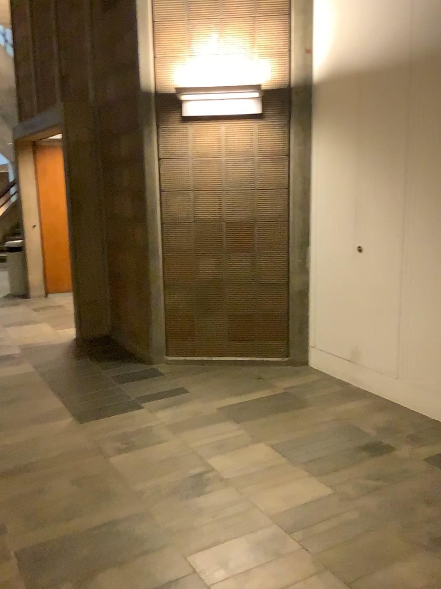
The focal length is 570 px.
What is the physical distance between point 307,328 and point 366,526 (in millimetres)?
2228

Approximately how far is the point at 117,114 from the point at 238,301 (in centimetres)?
185

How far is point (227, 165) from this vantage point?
444cm

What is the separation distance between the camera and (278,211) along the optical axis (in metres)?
4.50

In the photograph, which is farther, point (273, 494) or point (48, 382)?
point (48, 382)

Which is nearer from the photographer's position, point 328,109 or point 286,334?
point 328,109

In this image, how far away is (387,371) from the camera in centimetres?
391

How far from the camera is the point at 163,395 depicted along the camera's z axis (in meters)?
4.08

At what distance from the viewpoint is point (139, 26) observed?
14.0 feet

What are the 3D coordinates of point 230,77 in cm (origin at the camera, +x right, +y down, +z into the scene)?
(7, -166, 431)

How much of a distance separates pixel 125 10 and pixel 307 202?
2040mm

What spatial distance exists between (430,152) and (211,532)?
244 cm

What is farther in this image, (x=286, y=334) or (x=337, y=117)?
(x=286, y=334)

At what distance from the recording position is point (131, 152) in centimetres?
452

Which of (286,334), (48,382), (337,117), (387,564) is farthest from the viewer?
(286,334)

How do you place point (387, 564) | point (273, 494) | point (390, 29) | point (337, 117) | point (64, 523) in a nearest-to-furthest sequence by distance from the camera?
point (387, 564) → point (64, 523) → point (273, 494) → point (390, 29) → point (337, 117)

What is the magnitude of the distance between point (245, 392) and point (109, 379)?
1.10 metres

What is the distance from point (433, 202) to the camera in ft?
11.1

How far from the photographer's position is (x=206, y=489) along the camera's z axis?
283cm

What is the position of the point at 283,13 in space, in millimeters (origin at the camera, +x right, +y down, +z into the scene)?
(471, -2101, 4203)

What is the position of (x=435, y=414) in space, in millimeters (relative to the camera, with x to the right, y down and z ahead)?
(1333, 741, 3536)

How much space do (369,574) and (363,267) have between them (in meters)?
2.22

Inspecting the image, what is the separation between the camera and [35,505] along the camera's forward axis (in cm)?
271
